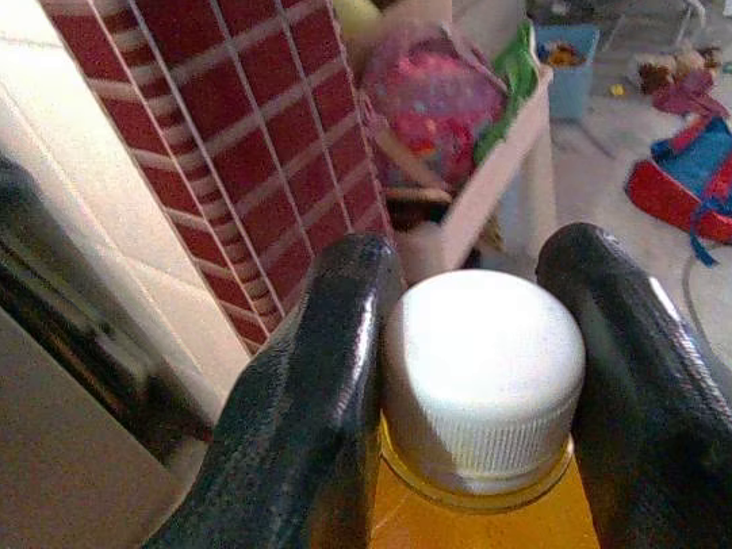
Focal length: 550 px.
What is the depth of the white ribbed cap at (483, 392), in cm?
7.4
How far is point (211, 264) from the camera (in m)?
0.409
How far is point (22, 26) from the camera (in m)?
0.356
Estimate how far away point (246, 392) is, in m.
0.060
